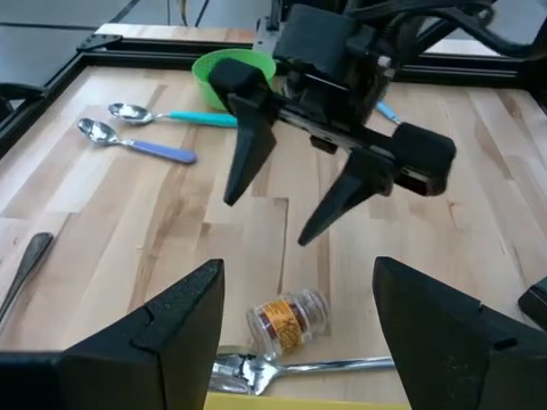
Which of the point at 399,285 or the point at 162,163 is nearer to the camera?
the point at 399,285

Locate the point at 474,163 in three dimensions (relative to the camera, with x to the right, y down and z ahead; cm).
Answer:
(24.8, -5.1, 45.9)

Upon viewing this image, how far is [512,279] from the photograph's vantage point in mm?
344

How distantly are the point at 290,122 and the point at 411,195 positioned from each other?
208 millimetres

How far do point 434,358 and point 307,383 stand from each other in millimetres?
224

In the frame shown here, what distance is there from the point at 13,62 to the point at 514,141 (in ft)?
10.24

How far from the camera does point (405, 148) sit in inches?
8.90

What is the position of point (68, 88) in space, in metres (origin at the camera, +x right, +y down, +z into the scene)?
(-0.319, -0.182, 0.566)

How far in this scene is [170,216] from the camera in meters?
0.39

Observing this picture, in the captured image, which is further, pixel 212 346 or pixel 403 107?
pixel 403 107

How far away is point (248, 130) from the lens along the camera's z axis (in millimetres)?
269

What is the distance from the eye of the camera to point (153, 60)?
608 millimetres

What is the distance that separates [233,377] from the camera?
0.26 m

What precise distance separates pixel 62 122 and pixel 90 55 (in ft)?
0.57

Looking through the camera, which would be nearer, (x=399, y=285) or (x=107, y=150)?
(x=399, y=285)

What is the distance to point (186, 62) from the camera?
0.61 meters

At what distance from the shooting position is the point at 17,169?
437 mm
